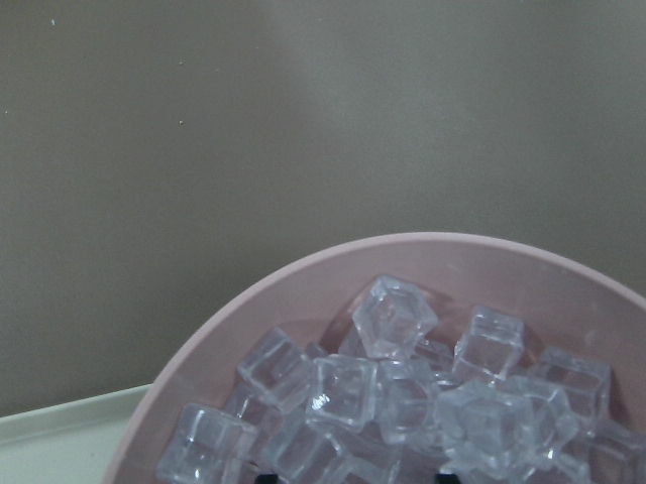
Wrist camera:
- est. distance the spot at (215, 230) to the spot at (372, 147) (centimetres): 11.4
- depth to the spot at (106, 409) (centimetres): 22.9
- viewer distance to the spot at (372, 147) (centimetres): 30.7
